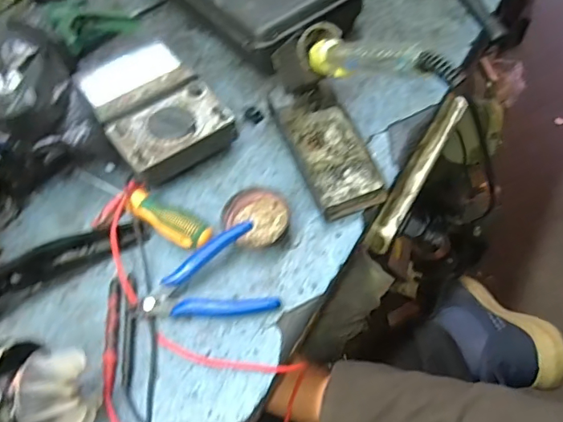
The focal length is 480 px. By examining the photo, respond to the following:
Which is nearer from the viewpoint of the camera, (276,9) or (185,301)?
(185,301)

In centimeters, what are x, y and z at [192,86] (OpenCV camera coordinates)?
(-9.2, -13.0, 51.5)

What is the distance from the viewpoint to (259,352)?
1.306 feet

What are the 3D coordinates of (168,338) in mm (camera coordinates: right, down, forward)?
(-95, 108, 413)

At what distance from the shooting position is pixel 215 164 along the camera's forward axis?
517 mm

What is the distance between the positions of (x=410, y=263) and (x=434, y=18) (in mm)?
762

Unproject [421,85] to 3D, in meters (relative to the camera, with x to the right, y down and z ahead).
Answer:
(0.163, -0.146, 0.561)

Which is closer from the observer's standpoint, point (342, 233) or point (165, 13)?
point (342, 233)

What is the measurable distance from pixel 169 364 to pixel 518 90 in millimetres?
1632

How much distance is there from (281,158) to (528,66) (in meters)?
1.648

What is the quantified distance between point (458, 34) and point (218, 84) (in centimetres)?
30.3

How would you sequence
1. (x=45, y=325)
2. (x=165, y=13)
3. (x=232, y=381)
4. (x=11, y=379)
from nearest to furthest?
(x=11, y=379)
(x=232, y=381)
(x=45, y=325)
(x=165, y=13)

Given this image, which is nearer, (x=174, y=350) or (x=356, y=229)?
(x=174, y=350)

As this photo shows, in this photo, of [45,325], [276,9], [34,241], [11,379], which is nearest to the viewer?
[11,379]

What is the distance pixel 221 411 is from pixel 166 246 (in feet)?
0.538

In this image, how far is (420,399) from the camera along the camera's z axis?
0.406 metres

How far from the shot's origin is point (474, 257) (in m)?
1.332

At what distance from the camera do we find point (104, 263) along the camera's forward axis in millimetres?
457

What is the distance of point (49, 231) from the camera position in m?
0.487

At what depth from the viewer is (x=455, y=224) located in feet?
4.402

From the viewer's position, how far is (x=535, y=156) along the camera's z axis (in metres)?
1.472

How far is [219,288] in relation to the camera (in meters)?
0.433

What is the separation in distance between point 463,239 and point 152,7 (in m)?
1.018
